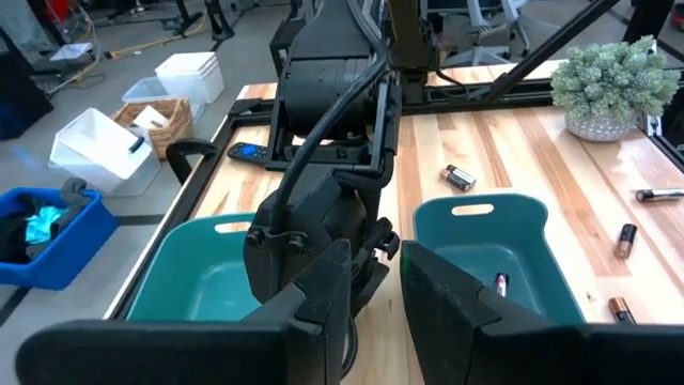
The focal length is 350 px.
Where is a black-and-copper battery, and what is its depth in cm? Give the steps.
Position in the image: (452, 174)
Edge pixels: (444, 169), (472, 186)
Size in the image = sqrt((472 - 444)**2 + (186 - 169)**2) = 33 px
True size ~ 5.1 cm
Distance = focal length * true size / size in the image = 350 * 5.1 / 33 = 54.1 cm
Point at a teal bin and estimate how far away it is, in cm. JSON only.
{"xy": [196, 289], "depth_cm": 43.2}
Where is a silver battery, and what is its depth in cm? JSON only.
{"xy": [647, 196], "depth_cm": 45.2}
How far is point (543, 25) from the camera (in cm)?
272.8
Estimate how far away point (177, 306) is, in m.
0.399
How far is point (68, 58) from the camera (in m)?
3.511
